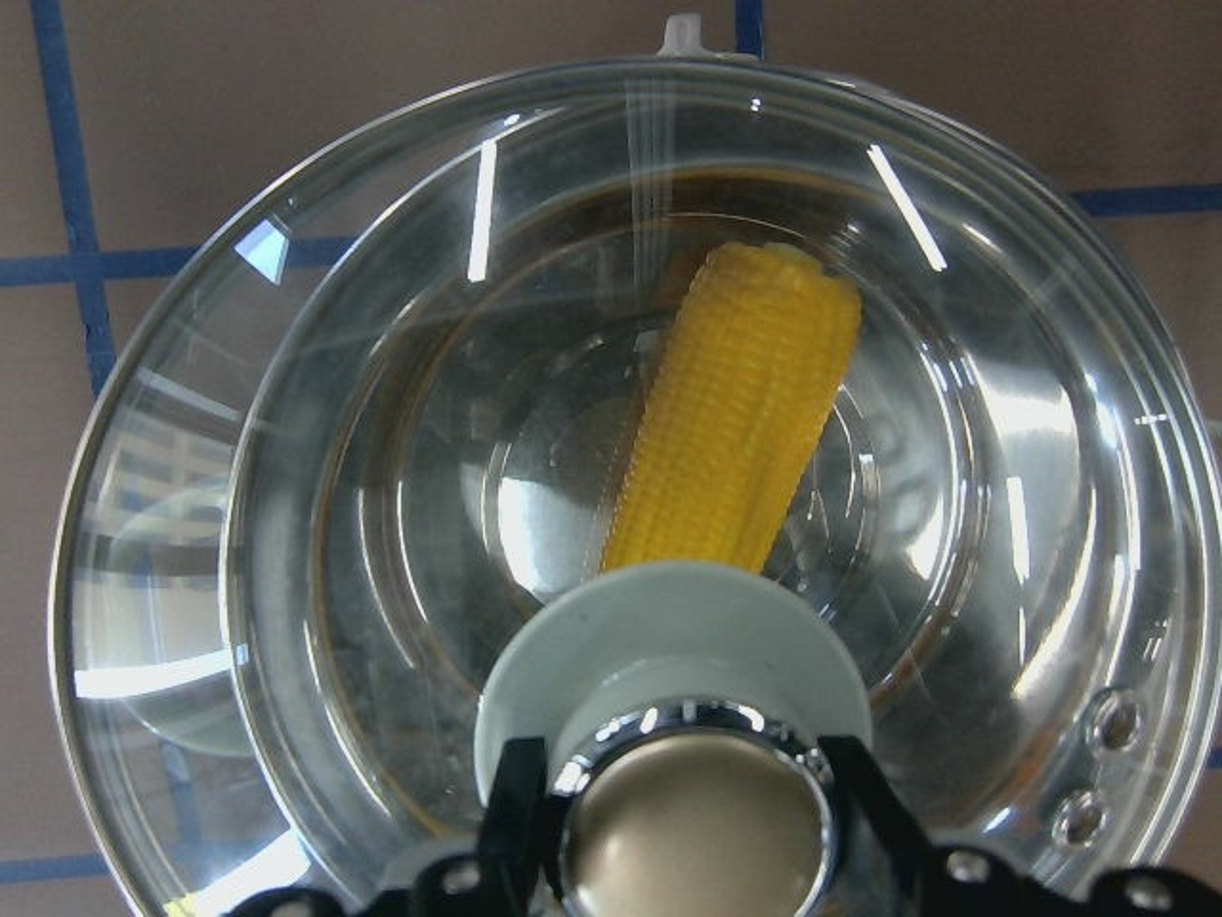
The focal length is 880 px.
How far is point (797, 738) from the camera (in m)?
0.13
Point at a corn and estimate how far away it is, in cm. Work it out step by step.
Position in the image: (760, 342)
Opposite edges: (651, 391), (811, 453)
Size in pixels = sqrt((811 - 651)^2 + (453 - 391)^2) = 172 px
Actual size: about 4.9 cm
Distance = focal length * actual size / size in pixels = 880 * 4.9 / 172 = 25.1 cm
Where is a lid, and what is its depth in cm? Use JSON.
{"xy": [350, 463], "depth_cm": 22.8}
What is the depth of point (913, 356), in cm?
27.4
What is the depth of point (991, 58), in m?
0.32
